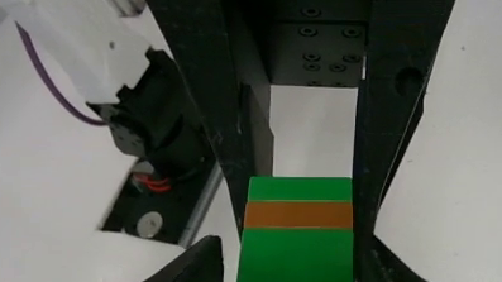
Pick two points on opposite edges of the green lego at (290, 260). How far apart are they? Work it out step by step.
True size ≈ 3.1 cm
Edge pixels: (241, 260), (352, 262)
Size in pixels = √((352 - 241)² + (262 - 260)²) = 111 px
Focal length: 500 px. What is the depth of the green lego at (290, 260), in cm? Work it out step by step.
Distance = focal length × true size / size in pixels = 500 × 3.1 / 111 = 14.0 cm
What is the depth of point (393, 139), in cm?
15.7
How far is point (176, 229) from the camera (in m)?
0.522
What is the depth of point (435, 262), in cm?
42.1
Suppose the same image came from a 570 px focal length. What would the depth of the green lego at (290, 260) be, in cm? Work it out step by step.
Distance = focal length × true size / size in pixels = 570 × 3.1 / 111 = 15.9 cm
